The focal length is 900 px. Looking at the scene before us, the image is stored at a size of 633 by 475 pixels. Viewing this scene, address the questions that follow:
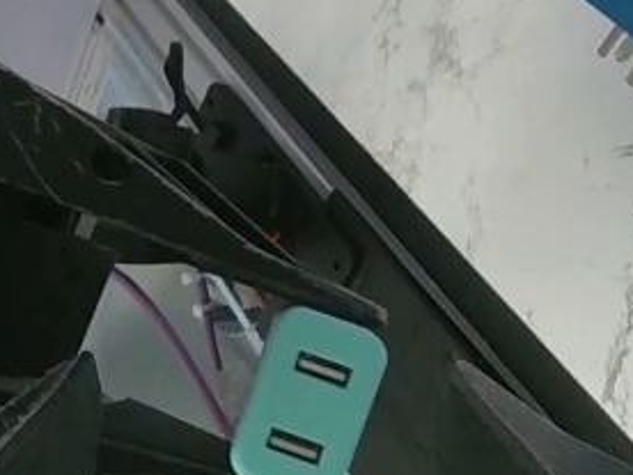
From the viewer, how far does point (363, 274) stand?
52.8 cm

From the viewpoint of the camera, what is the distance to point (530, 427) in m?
0.111

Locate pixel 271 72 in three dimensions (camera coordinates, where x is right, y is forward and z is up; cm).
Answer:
(-3.1, 60.8, 11.1)

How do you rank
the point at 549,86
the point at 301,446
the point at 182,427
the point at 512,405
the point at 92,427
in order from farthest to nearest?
the point at 549,86 → the point at 182,427 → the point at 301,446 → the point at 92,427 → the point at 512,405

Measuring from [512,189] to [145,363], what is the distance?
0.372 meters

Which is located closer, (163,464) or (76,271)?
(163,464)

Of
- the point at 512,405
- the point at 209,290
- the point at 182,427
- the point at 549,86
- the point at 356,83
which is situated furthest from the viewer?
the point at 209,290

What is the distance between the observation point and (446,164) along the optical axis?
0.483 meters

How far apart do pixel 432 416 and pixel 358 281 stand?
94 mm

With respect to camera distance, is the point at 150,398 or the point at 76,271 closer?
the point at 76,271

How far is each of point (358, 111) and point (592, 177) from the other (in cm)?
16.6

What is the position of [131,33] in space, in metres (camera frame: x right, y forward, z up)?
(-0.156, 0.751, 0.171)

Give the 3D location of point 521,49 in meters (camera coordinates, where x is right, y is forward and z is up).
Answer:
(0.101, 0.448, 0.092)

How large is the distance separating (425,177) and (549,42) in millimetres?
100

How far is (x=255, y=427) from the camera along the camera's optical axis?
0.198 metres

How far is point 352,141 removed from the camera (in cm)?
54.7

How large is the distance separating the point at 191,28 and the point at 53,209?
1.593 ft

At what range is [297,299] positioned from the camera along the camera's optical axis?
0.693 ft

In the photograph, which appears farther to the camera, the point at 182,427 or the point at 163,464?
the point at 182,427

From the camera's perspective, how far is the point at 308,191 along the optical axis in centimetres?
56.3

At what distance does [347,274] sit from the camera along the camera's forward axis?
0.531 meters

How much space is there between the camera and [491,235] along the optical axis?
45.9 cm

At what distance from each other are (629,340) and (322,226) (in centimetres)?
20.9
